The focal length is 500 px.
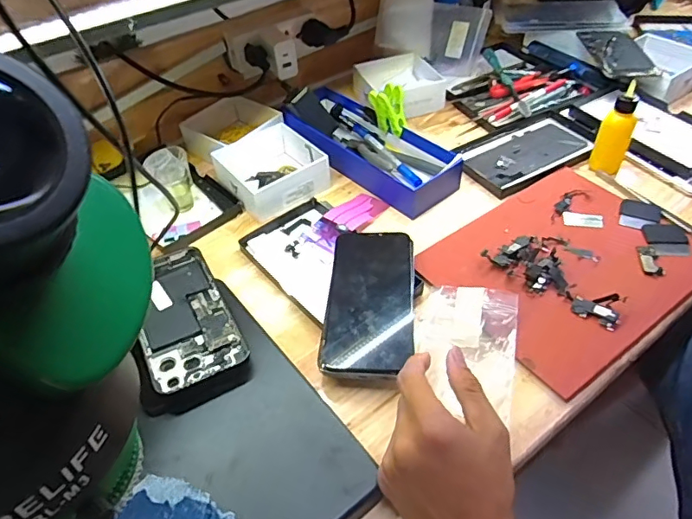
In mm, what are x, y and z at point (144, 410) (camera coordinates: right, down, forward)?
(-156, 117, 392)

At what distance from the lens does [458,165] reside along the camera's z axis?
568mm

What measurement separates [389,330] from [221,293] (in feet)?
0.521

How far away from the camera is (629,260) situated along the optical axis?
48.2cm

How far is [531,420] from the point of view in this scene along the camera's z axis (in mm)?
395

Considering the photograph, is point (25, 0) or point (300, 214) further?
point (300, 214)

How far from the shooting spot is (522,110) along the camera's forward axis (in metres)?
0.652

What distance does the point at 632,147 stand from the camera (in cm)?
60.0

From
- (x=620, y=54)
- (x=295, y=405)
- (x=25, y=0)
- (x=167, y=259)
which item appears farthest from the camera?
(x=620, y=54)

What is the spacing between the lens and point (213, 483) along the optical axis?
0.354 metres

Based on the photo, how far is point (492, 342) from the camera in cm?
43.6

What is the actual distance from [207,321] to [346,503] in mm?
190

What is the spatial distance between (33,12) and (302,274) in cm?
31.3

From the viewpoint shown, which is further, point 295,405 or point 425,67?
point 425,67

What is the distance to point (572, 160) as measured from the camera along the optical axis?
59.8 centimetres

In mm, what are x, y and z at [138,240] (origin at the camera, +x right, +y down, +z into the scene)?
(-62, -6, 153)

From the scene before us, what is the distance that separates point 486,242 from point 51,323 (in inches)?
17.28

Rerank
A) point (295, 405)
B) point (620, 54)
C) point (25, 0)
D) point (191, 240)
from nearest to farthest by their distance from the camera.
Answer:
point (25, 0) < point (295, 405) < point (191, 240) < point (620, 54)

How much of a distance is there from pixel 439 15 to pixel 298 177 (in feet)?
1.114

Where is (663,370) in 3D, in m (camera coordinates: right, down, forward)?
(0.371, 0.130, 0.586)

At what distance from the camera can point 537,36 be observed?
777mm

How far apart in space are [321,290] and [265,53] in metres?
0.341

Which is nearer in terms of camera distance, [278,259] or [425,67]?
[278,259]
